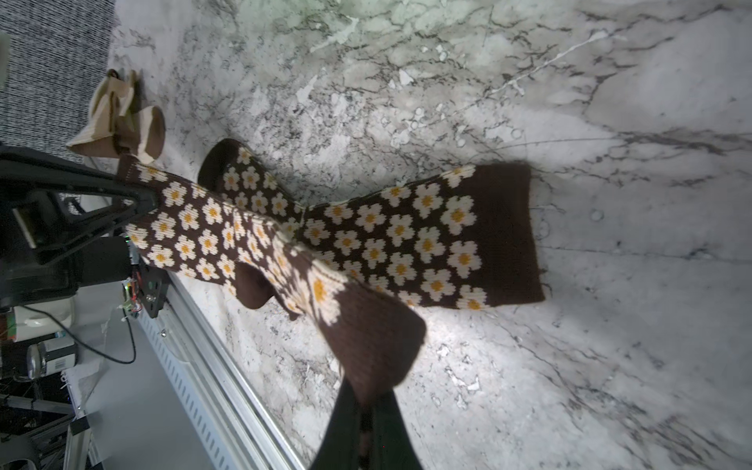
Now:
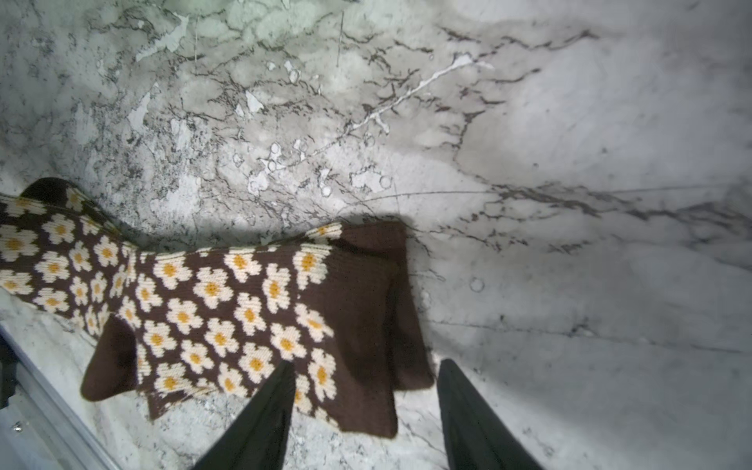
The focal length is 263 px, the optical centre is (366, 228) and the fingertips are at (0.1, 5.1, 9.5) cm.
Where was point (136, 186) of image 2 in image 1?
[294, 145]
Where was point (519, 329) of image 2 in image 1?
[635, 253]
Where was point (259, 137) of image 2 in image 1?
[406, 103]
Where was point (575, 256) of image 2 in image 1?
[698, 189]
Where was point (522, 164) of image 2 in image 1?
[649, 114]
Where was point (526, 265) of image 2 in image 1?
[647, 198]
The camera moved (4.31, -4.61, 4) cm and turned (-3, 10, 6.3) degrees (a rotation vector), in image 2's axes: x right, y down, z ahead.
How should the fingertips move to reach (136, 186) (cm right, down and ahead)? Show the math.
Same point in image 1: (294, 145)
Lens distortion: small
Corrected for the turn = (294, 145) rotated by (3, -10, -6.3) degrees = (229, 135)
Disparity in x = 229 - 136 = 93 px
Pixels from centre = 229 - 366 = -137 px
Depth = (focal length × move right - pixels from centre × move ahead) / disparity = (263 × 4.31 - (-137) × 4) / 93 = (1133.53 - (-548)) / 93 = 1681.53 / 93 = 18.1 cm
Right of the camera ≈ -15.8 cm
Down from the camera ≈ -2.6 cm
Offset = (right, down, depth) - fingertips = (-15.8, -2.6, 18.1) - (0.1, 5.1, 9.5) = (-15.9, -7.7, 8.6) cm
Between the fingers? no
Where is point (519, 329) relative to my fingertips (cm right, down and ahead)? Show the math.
Same point in image 1: (635, 253)
Lens distortion: small
Corrected for the turn = (635, 253) rotated by (3, -10, -6.3) degrees = (555, 213)
Disparity in y = 213 - 329 = -116 px
Pixels from centre = 213 - 228 = -15 px
Depth = (focal length × move down - pixels from centre × move ahead) / disparity = (263 × (-4.61) - (-15) × 4) / (-116) = (-1212.43 - (-60)) / (-116) = -1152.43 / (-116) = 9.9 cm
Right of the camera ≈ 5.8 cm
Down from the camera ≈ 3.6 cm
Offset = (right, down, depth) - fingertips = (5.8, 3.6, 9.9) - (0.1, 5.1, 9.5) = (5.7, -1.5, 0.4) cm
Between the fingers? no
